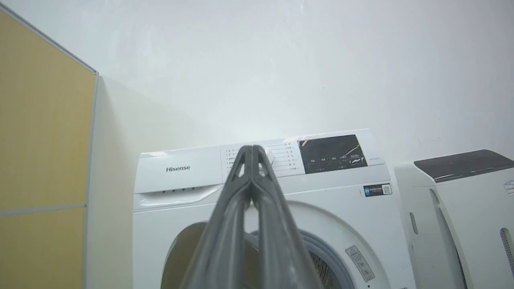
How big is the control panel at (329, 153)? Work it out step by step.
Actual span ≈ 15.3 cm
Edges: (301, 157), (361, 149)
Span in pixels = sqrt((361 - 301)^2 + (157 - 149)^2) = 61 px
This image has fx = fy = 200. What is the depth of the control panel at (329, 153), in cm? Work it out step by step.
Depth = focal length * actual span / span in pixels = 200 * 15.3 / 61 = 50.2 cm
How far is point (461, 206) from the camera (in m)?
0.594
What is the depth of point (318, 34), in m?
0.942
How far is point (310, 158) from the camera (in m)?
0.469
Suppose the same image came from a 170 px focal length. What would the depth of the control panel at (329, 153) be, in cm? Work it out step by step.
Depth = focal length * actual span / span in pixels = 170 * 15.3 / 61 = 42.6 cm
